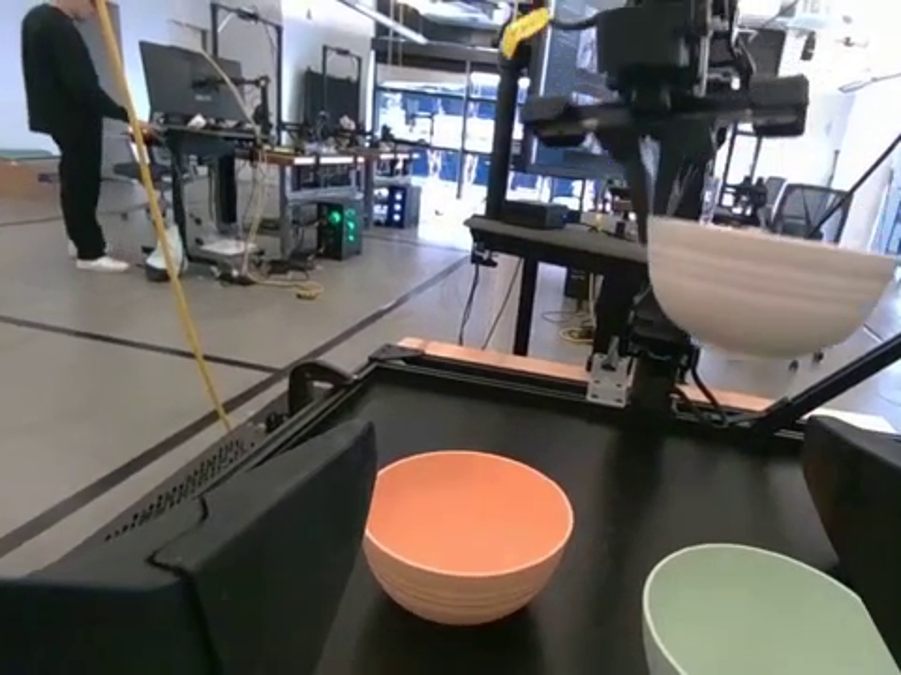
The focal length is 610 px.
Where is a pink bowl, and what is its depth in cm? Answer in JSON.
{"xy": [472, 516], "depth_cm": 47.9}
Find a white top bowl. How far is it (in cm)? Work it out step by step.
Position in the image: (768, 293)
Opposite edges: (650, 275), (869, 312)
Size in the image = √((869 − 650)² + (312 − 275)²) = 222 px
Physical size ≈ 11.6 cm
Distance from the camera = focal length × physical size / size in the image = 610 × 11.6 / 222 = 31.9 cm
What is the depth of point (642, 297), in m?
0.72
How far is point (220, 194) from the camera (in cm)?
393.4
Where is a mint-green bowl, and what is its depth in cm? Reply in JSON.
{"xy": [748, 615], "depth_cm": 40.2}
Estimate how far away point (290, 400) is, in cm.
72.0
